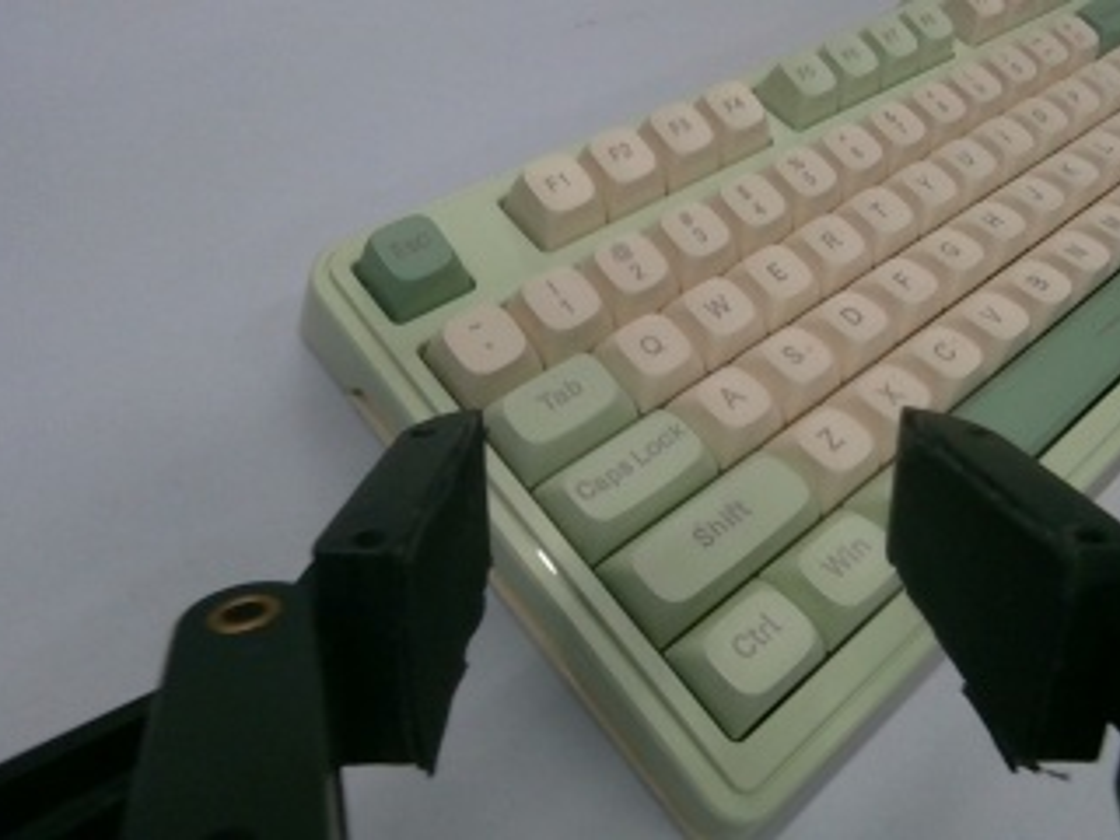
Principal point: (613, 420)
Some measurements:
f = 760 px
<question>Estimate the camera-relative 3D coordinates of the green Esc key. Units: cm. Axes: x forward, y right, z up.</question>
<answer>(15.4, -4.2, 3.0)</answer>
